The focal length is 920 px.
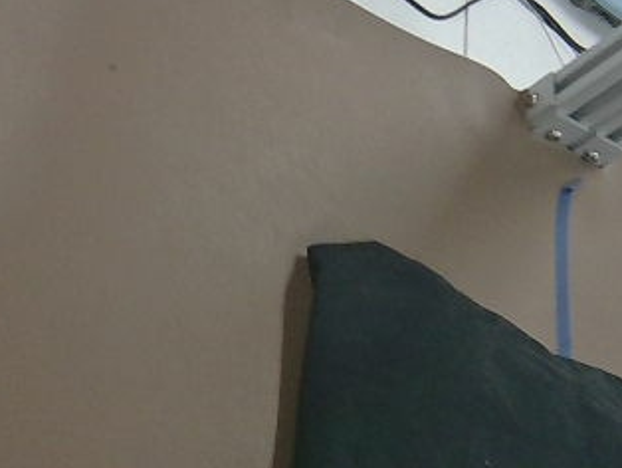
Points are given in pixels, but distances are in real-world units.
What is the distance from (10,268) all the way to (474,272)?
0.243 m

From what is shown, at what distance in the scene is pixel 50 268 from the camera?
362 millimetres

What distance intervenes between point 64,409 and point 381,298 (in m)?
0.161

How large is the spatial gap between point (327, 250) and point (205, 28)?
0.127 metres

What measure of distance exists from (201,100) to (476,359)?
0.604ft

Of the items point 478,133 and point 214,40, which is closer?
point 214,40

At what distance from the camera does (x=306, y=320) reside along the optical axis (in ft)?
1.373

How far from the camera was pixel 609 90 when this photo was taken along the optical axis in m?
0.527

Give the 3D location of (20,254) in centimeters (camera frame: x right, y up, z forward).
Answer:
(-11.2, -0.8, 35.7)

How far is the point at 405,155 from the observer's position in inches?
19.55

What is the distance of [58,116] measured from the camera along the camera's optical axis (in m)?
0.392

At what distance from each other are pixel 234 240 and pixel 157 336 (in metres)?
0.062

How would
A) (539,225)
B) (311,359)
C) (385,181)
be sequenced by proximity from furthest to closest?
(539,225)
(385,181)
(311,359)

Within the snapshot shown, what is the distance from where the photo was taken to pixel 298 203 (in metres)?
0.443

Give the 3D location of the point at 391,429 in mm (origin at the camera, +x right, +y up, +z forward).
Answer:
(36, -87, 409)

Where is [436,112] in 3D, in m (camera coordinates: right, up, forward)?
(0.072, 0.069, 0.526)

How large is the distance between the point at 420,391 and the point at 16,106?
21.8 centimetres

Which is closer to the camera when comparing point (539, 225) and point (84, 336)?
point (84, 336)

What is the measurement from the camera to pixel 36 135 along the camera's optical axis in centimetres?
38.2

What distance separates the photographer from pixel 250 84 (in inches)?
18.07

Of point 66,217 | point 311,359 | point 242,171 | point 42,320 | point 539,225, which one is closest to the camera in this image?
point 42,320

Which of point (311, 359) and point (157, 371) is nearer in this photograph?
point (157, 371)

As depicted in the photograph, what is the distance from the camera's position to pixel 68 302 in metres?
0.360
